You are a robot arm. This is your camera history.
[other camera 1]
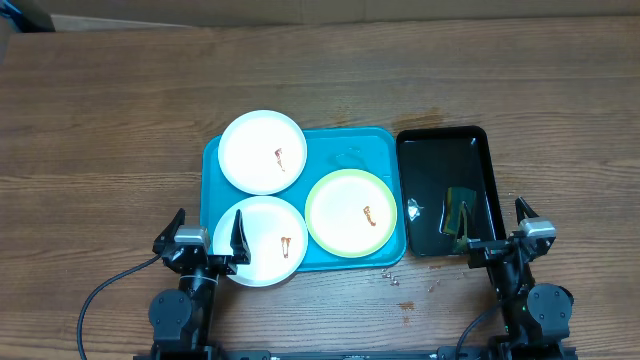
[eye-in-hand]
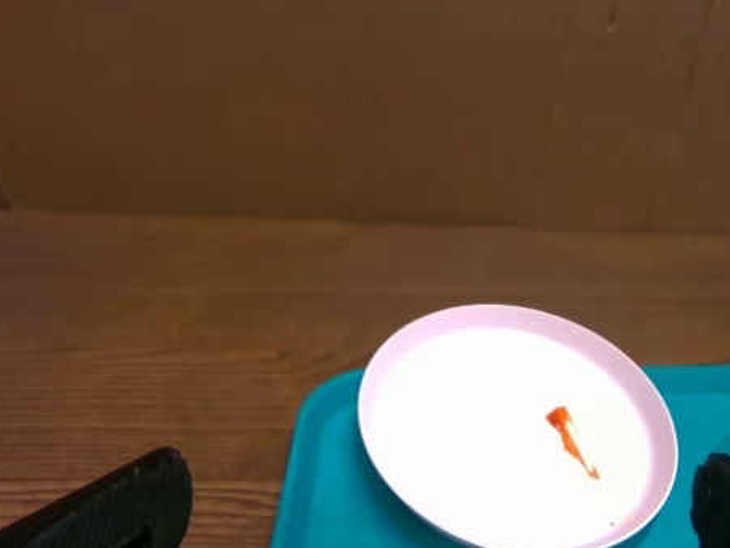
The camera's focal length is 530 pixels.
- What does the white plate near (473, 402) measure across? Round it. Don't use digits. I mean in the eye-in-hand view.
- Seven inches
